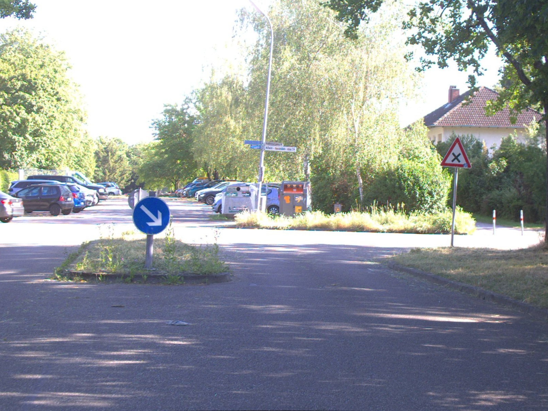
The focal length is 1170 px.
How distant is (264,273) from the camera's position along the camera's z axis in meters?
20.7

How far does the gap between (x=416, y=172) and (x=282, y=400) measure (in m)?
42.5

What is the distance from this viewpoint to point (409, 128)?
57.7 m

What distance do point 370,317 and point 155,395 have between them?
5.80 m

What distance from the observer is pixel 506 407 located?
8.42 m

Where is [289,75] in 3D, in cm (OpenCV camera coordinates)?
(75, -608, 5528)

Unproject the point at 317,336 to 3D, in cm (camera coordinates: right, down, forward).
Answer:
(44, 134, 1207)

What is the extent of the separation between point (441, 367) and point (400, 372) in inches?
20.2

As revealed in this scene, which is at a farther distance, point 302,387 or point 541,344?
point 541,344

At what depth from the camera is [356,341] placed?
39.1 ft

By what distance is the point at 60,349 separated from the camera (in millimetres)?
10777

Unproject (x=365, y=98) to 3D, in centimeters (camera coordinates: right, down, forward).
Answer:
(400, -466, 5126)

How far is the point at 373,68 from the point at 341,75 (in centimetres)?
223

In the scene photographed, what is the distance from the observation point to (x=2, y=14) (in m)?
23.4

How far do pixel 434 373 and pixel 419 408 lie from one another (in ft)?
5.66

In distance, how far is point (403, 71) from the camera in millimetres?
50654

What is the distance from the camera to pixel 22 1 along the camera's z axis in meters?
24.0

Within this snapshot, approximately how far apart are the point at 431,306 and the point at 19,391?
8.30 metres

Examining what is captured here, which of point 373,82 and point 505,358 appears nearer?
point 505,358

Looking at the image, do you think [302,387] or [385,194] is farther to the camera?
[385,194]

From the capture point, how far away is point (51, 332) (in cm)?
1187

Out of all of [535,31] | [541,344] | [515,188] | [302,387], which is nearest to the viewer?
[302,387]

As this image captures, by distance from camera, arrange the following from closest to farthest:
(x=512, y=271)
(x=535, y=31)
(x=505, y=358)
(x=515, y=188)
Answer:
(x=505, y=358) → (x=535, y=31) → (x=512, y=271) → (x=515, y=188)
